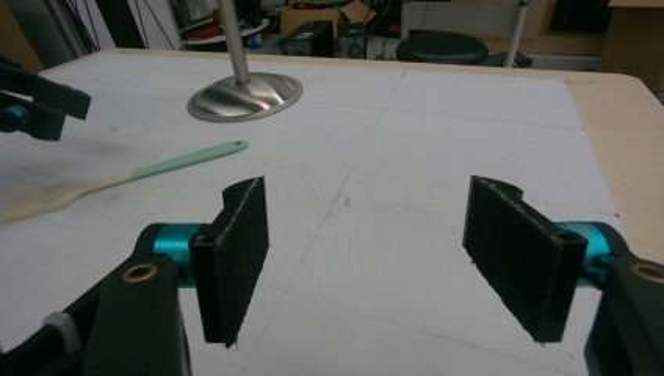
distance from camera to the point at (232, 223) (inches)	3.0
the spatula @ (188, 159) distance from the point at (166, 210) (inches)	2.7
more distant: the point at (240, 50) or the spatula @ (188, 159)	point at (240, 50)
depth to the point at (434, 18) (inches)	73.1
